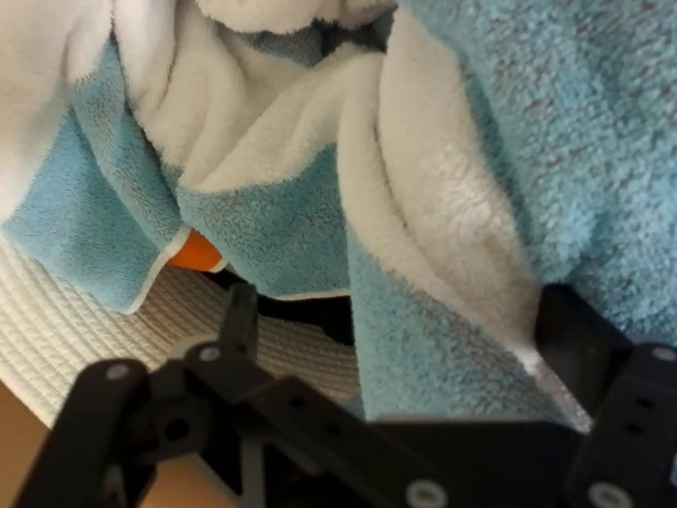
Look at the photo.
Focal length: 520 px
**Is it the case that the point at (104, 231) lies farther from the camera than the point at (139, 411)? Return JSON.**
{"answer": true}

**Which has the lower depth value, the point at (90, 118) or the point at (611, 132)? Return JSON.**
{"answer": "point at (611, 132)"}

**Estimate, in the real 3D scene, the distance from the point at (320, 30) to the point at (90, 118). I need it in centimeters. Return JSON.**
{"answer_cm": 12.9}

